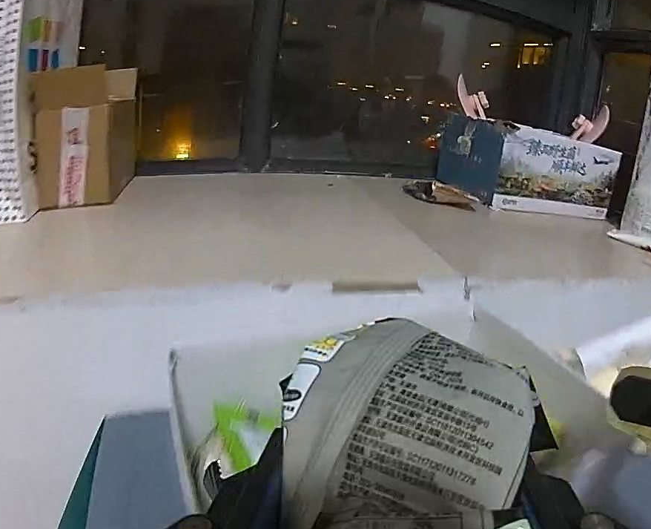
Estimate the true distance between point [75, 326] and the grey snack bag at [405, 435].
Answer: Approximately 37.8 cm
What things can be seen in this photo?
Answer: Boxes, a printed grey packet, a window, a ledge and city lights
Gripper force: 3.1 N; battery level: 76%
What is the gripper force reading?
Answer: 3.1 N
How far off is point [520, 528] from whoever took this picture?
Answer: Approximately 7.2 cm
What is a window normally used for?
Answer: It lets in light and air and lets people see outside.
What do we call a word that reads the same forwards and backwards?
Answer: A word that reads the same both ways is called a palindrome.
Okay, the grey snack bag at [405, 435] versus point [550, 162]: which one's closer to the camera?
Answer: The grey snack bag at [405, 435]
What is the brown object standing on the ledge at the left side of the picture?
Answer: A cardboard box
